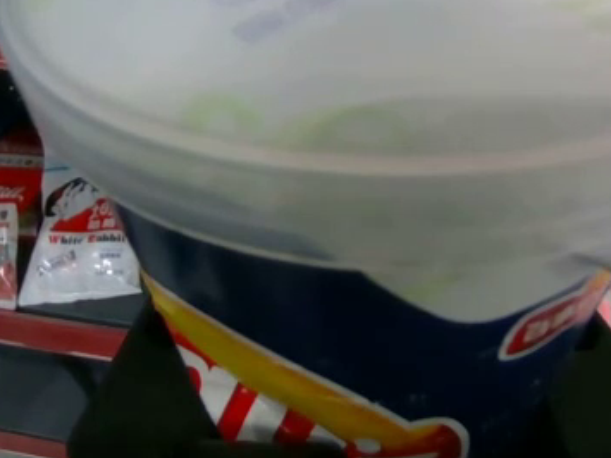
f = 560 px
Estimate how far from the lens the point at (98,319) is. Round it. The point at (98,319) sits about 61 centimeters away.
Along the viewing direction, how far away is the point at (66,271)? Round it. Approximately 62 centimeters.
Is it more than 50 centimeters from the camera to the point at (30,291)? yep
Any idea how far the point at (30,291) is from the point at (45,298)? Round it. Best guess: 2 centimeters.
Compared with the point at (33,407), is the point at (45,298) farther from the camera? nope
